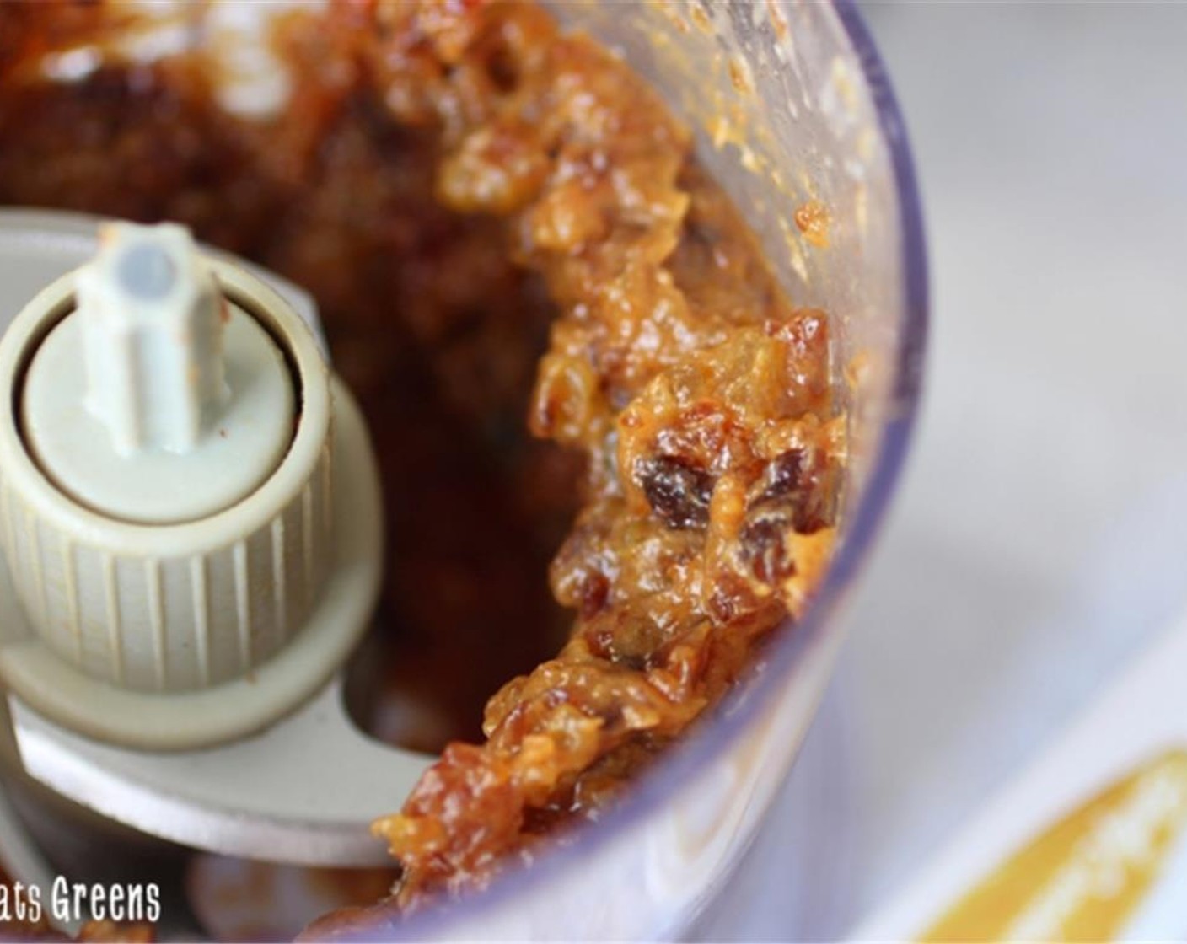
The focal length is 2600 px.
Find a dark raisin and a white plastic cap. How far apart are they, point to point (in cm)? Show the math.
Dark raisin: at (767, 548), depth ≈ 29.2 cm
White plastic cap: at (157, 385), depth ≈ 28.6 cm
Difference across the image ≈ 7.0 cm
Depth difference = 29.2 − 28.6 = 0.6 cm
Straight-line distance = √(difference across the image² + depth difference²) = √(7.0² + 0.6²) = 7.0 cm
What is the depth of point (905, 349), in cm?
26.9
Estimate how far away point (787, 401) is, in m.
0.312
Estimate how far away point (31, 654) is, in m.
0.325
